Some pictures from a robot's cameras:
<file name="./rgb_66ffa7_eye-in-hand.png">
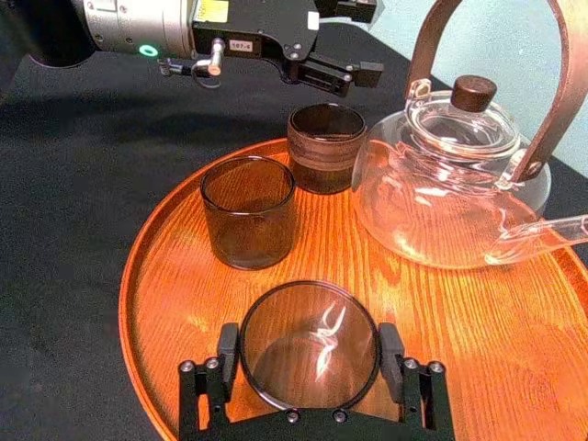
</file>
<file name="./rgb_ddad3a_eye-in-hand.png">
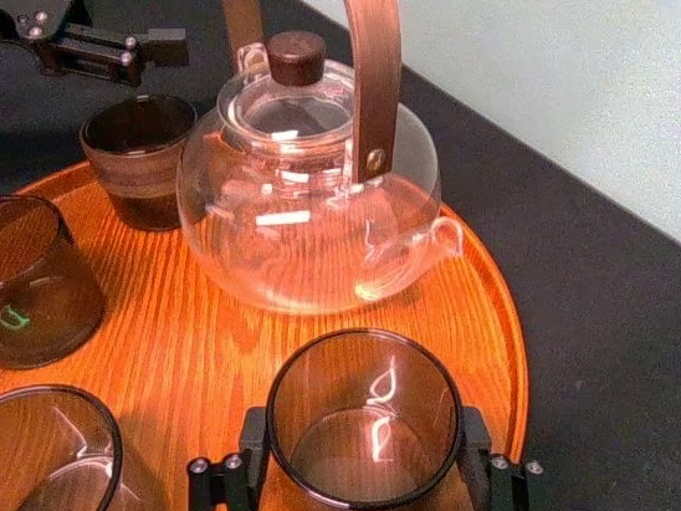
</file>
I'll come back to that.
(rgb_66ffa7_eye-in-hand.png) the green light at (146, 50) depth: 11.3 inches
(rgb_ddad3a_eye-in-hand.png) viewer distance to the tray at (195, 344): 10.0 inches
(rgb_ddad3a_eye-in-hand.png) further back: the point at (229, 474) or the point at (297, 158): The point at (297, 158)
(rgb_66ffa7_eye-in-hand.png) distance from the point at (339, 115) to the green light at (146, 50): 7.0 inches
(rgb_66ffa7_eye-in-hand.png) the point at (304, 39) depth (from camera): 11.1 inches
